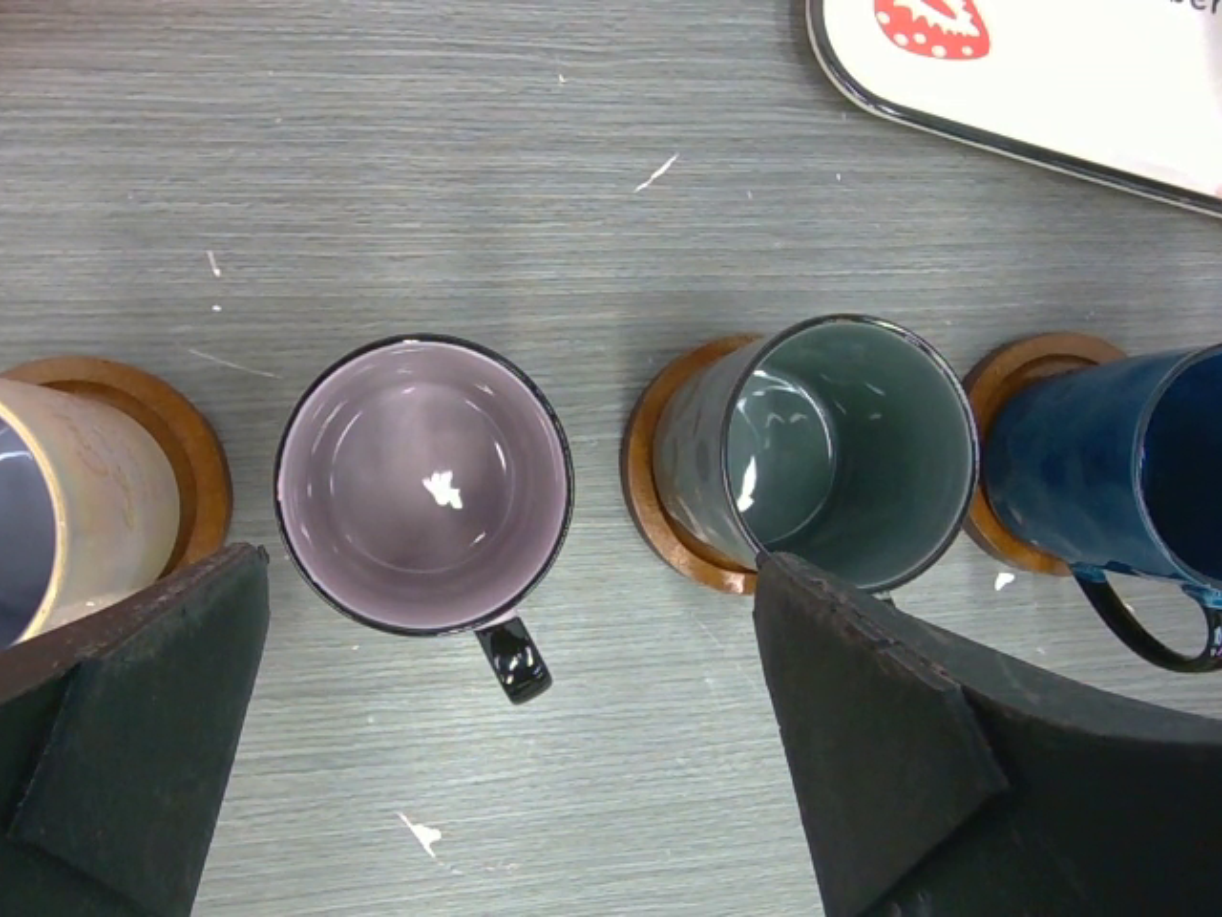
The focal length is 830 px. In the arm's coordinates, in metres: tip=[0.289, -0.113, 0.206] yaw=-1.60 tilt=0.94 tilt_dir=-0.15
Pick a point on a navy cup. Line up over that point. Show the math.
Navy cup: pixel (1133, 488)
Going straight down, the gripper lands at: (443, 532)
Error right in the picture ≈ 0.234 m
Error up in the picture ≈ 0.016 m
Picture right, in the arm's axes = (cos(yaw), sin(yaw)) = (cos(-1.60), sin(-1.60)) = (-0.029, -1.000)
Picture up, in the arm's axes = (-sin(yaw), cos(yaw)) = (1.000, -0.029)
Move = error right * picture right + error up * picture up = 0.234 * (-0.029, -1.000) + 0.016 * (1.000, -0.029) = (0.009, -0.234) m
Target = tip + move = (0.289, -0.113) + (0.009, -0.234) = (0.298, -0.347) m
Length of the move = sqrt(0.009^2 + (-0.234)^2) = 0.234 m
Lined up before the move (within 0.02 m)? 0.234 >= 0.02, so no
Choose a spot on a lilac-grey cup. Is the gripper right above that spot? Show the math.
Lilac-grey cup: pixel (424, 467)
Going straight down, the gripper lands at: (443, 532)
Error right in the picture ≈ -0.008 m
Error up in the picture ≈ 0.027 m
Picture right, in the arm's axes = (cos(yaw), sin(yaw)) = (cos(-1.60), sin(-1.60)) = (-0.029, -1.000)
Picture up, in the arm's axes = (-sin(yaw), cos(yaw)) = (1.000, -0.029)
Move = error right * picture right + error up * picture up = -0.008 * (-0.029, -1.000) + 0.027 * (1.000, -0.029) = (0.027, 0.007) m
Target = tip + move = (0.289, -0.113) + (0.027, 0.007) = (0.316, -0.106) m
Length of the move = sqrt(0.027^2 + 0.007^2) = 0.028 m
Lined up (within 0.02 m)? 0.028 >= 0.02, so no
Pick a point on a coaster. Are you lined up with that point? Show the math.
Coaster: pixel (104, 381)
Going straight down, the gripper lands at: (443, 532)
Error right in the picture ≈ -0.128 m
Error up in the picture ≈ 0.058 m
Picture right, in the arm's axes = (cos(yaw), sin(yaw)) = (cos(-1.60), sin(-1.60)) = (-0.029, -1.000)
Picture up, in the arm's axes = (-sin(yaw), cos(yaw)) = (1.000, -0.029)
Move = error right * picture right + error up * picture up = -0.128 * (-0.029, -1.000) + 0.058 * (1.000, -0.029) = (0.062, 0.126) m
Target = tip + move = (0.289, -0.113) + (0.062, 0.126) = (0.351, 0.013) m
Length of the move = sqrt(0.062^2 + 0.126^2) = 0.140 m
Lined up (within 0.02 m)? 0.140 >= 0.02, so no
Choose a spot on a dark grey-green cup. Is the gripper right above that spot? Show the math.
Dark grey-green cup: pixel (818, 438)
Going straight down, the gripper lands at: (443, 532)
Error right in the picture ≈ 0.159 m
Error up in the picture ≈ 0.040 m
Picture right, in the arm's axes = (cos(yaw), sin(yaw)) = (cos(-1.60), sin(-1.60)) = (-0.029, -1.000)
Picture up, in the arm's axes = (-sin(yaw), cos(yaw)) = (1.000, -0.029)
Move = error right * picture right + error up * picture up = 0.159 * (-0.029, -1.000) + 0.040 * (1.000, -0.029) = (0.035, -0.160) m
Target = tip + move = (0.289, -0.113) + (0.035, -0.160) = (0.324, -0.273) m
Length of the move = sqrt(0.035^2 + (-0.160)^2) = 0.164 m
Lined up (within 0.02 m)? 0.164 >= 0.02, so no
